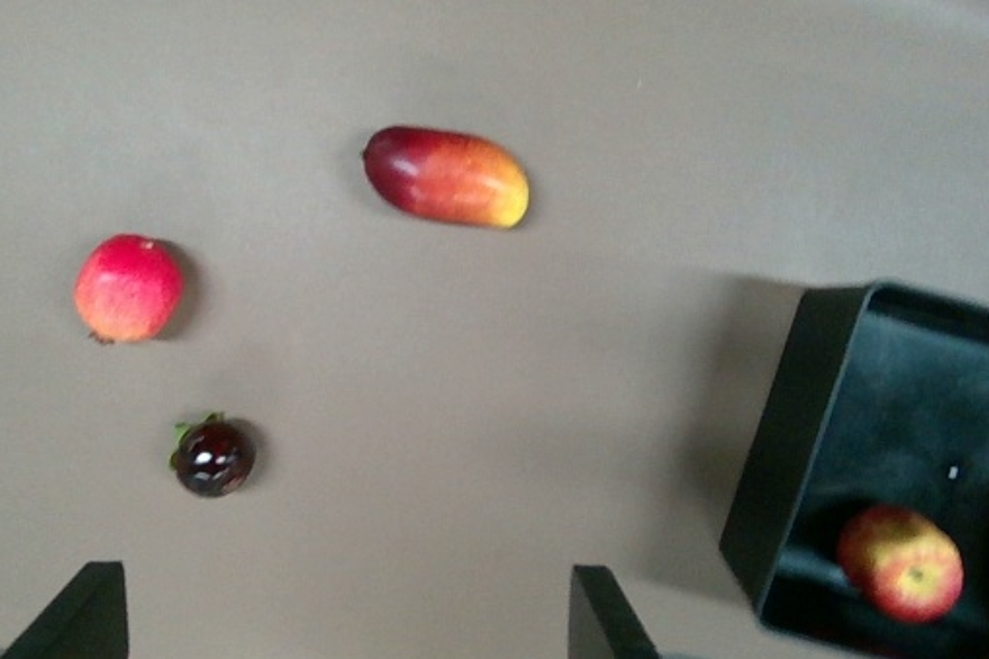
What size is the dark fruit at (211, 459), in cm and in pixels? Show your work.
True size: about 5.9 cm
Edge pixels: (185, 486), (241, 430)
Size in pixels = sqrt((241 - 185)^2 + (486 - 430)^2) = 79 px
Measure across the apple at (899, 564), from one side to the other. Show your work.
True size: about 7.3 cm
Edge pixels: (867, 603), (935, 523)
Size in pixels = sqrt((935 - 867)^2 + (603 - 523)^2) = 105 px
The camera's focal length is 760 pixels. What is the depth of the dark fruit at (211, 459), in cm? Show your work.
Depth = focal length * true size / size in pixels = 760 * 5.9 / 79 = 56.8 cm
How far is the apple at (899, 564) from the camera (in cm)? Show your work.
Depth = focal length * true size / size in pixels = 760 * 7.3 / 105 = 52.8 cm
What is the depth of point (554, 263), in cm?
57.6
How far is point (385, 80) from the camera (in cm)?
57.1
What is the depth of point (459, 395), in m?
0.593
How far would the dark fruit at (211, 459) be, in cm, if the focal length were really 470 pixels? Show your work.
Depth = focal length * true size / size in pixels = 470 * 5.9 / 79 = 35.1 cm
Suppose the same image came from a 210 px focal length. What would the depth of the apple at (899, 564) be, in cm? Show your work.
Depth = focal length * true size / size in pixels = 210 * 7.3 / 105 = 14.6 cm
